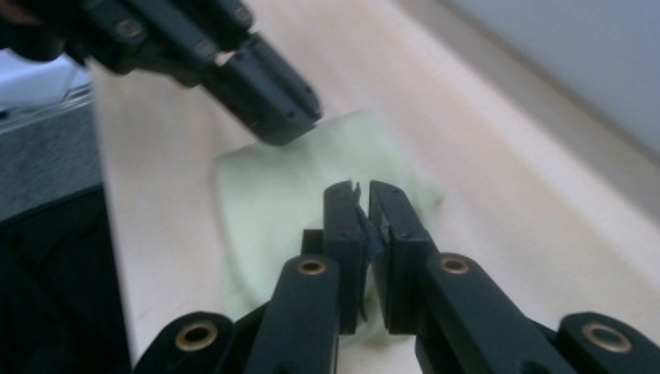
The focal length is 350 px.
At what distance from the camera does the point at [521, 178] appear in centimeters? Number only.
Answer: 16.7
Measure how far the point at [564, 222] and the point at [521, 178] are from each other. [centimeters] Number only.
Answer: 2.6
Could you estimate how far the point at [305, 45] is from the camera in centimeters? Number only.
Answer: 23.0
